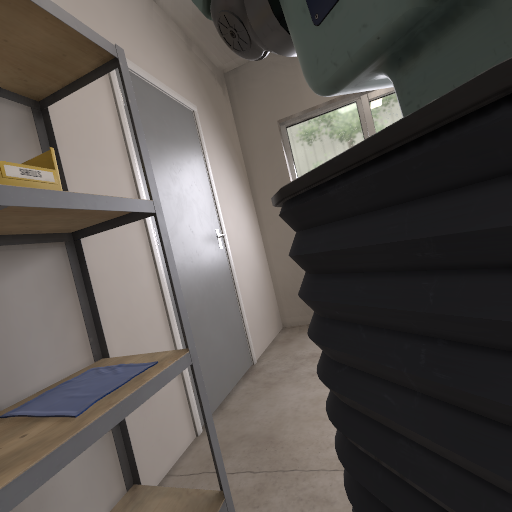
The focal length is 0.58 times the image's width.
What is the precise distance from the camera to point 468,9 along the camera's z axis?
0.23 m

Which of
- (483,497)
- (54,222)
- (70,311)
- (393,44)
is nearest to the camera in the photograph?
(483,497)

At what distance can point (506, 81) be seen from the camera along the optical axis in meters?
0.11

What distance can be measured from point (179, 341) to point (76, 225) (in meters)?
0.80

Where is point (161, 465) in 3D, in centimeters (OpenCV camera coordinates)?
(-40.9, 90.7, 132.5)

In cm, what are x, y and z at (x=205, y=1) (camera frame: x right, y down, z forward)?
(-6.9, -35.0, 42.1)

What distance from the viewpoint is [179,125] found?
6.859 feet

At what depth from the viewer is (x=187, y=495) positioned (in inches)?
41.37

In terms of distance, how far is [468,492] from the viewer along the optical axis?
0.17m

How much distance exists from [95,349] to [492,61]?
129.8 cm

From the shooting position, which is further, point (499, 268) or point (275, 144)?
point (275, 144)

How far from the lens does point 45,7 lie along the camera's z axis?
0.75 meters

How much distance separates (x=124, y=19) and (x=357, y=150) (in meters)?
2.20

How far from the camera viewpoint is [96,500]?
103.4 cm

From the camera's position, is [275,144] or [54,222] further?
[275,144]

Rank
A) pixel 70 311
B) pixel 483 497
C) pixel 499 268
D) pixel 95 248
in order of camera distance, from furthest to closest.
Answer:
pixel 95 248 → pixel 70 311 → pixel 483 497 → pixel 499 268

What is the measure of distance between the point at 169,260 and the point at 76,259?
427 millimetres

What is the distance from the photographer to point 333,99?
2.83m

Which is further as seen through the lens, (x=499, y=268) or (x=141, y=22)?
(x=141, y=22)

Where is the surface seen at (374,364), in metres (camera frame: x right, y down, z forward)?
(0.081, 0.074, 0.208)

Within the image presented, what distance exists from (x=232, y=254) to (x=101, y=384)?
165.1 centimetres

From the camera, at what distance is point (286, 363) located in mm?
2245

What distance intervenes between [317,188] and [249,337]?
226.3 cm
